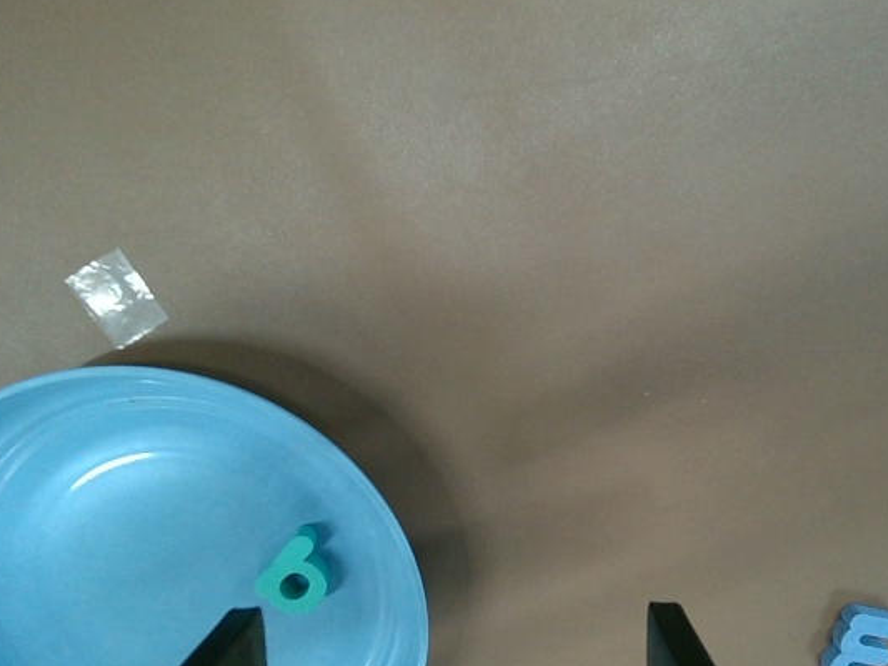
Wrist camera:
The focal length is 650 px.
Tell me the horizontal and vertical moves to align the end effector with the blue plate at 95,515.
A. left by 0.145 m, then up by 0.001 m
B. right by 0.145 m, then up by 0.001 m

A

Along the approach axis only, how far from the fingertips to the teal letter at 294,575?
A. 0.134 m
B. 0.056 m
C. 0.086 m
D. 0.207 m

C

Along the approach vector, what's the offset from the TCP to the blue plate at 95,515?
A. 0.081 m
B. 0.131 m

A

How far left or right of the fingertips is the teal letter at 294,575?
A. right by 0.071 m
B. left by 0.071 m

B

